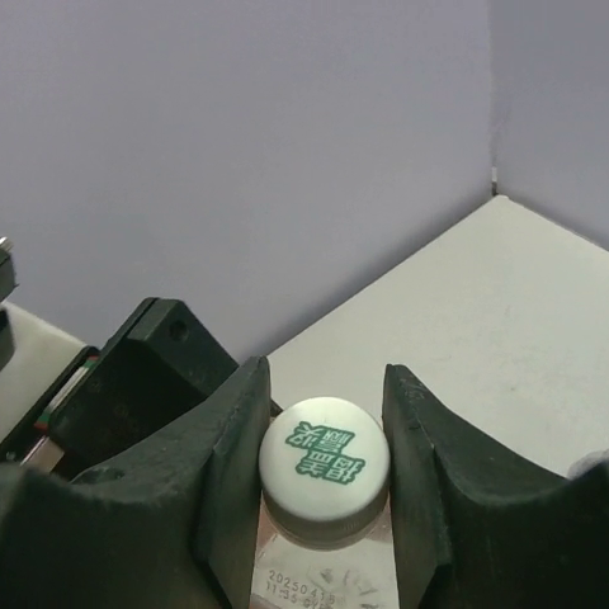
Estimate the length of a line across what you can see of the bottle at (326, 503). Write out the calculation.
Real size ≈ 2.6 cm
Opposite edges: (261, 503), (386, 503)
Apparent size = 386 - 261 = 125 px
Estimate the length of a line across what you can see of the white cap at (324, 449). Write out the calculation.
Real size ≈ 3.2 cm
Opposite edges: (324, 397), (324, 547)
Apparent size = 547 - 397 = 150 px
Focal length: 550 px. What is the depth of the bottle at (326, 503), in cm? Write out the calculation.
Depth = focal length * real size / apparent size = 550 * 2.6 / 125 = 11.4 cm
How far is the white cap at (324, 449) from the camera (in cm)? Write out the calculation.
Depth = focal length * real size / apparent size = 550 * 3.2 / 150 = 11.7 cm
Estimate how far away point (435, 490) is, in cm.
7.7
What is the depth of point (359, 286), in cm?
90.3
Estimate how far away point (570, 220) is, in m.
0.874
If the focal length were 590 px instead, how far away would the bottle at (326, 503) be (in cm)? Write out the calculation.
Depth = focal length * real size / apparent size = 590 * 2.6 / 125 = 12.3 cm
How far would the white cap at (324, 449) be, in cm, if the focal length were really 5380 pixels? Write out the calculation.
Depth = focal length * real size / apparent size = 5380 * 3.2 / 150 = 114.8 cm
